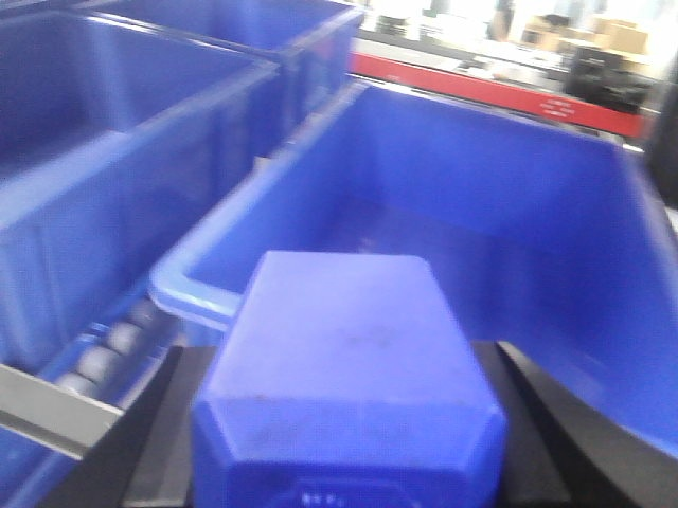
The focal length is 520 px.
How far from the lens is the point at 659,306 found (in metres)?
0.387

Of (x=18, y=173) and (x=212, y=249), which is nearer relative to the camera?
(x=212, y=249)

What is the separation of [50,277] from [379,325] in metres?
0.401

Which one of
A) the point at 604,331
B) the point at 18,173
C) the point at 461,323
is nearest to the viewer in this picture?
the point at 604,331

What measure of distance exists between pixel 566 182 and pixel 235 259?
449 millimetres

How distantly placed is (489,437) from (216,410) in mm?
35

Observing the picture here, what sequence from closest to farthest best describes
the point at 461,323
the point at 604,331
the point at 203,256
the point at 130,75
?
the point at 203,256, the point at 604,331, the point at 461,323, the point at 130,75

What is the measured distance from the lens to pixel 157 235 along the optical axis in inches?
21.49

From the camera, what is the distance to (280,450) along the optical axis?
63 mm

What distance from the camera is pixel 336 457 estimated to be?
2.49 inches

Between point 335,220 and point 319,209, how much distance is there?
0.081 metres

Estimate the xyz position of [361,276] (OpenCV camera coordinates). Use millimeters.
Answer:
(5, 8, 108)

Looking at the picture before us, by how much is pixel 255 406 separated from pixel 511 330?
531 millimetres

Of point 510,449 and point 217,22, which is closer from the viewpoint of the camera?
point 510,449

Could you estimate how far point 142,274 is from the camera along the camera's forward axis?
548mm

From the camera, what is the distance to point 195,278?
0.342 meters

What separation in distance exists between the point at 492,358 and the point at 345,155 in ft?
1.883

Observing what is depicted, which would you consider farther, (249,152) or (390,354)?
(249,152)

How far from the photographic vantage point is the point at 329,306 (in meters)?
0.095

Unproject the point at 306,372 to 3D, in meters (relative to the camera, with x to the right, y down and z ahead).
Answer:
(-0.005, 0.019, 0.075)

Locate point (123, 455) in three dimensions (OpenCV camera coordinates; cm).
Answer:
(-3.1, 3.1, 7.5)

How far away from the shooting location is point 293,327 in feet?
0.285

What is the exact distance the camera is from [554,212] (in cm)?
67.2
